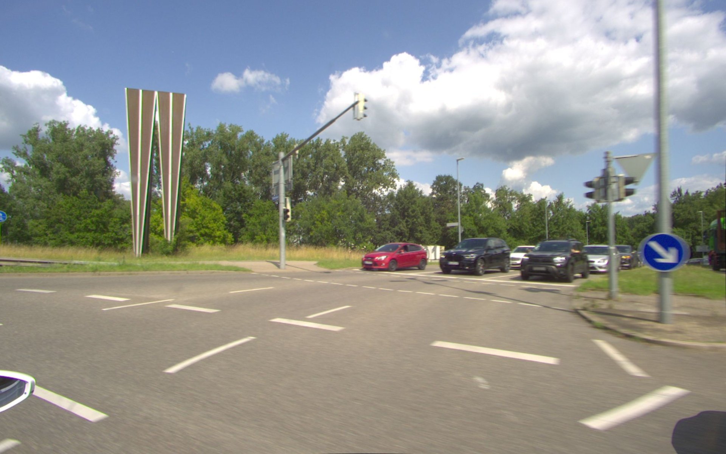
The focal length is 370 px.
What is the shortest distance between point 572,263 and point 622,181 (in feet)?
19.1

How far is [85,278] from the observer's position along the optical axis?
1271 centimetres

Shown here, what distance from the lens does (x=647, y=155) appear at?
8.95m

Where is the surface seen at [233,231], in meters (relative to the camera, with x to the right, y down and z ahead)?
(-25.12, -0.48, 71.73)

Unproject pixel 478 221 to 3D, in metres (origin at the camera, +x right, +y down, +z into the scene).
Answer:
(20.65, -2.18, 66.69)

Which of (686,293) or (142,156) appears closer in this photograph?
(686,293)

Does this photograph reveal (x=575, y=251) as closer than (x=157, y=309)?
No

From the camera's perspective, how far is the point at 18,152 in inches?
2661

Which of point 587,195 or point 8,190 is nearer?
point 587,195

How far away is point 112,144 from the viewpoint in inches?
2784

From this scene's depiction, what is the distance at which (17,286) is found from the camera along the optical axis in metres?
10.7

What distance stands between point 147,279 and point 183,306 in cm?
601

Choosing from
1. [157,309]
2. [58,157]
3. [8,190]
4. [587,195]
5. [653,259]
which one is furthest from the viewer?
[58,157]

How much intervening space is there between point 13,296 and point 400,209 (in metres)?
59.5

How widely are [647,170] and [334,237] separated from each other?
188ft

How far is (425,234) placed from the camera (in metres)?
65.3

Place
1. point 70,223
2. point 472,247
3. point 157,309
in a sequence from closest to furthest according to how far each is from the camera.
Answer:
point 157,309, point 472,247, point 70,223

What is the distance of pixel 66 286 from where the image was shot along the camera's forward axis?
10.9m

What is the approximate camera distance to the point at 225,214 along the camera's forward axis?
69401mm

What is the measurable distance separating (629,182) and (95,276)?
54.9 feet

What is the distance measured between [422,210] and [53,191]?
65.9 metres

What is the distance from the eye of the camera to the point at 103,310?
24.7ft

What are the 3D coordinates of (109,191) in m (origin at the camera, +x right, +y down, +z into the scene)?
(-53.61, -8.64, 78.20)
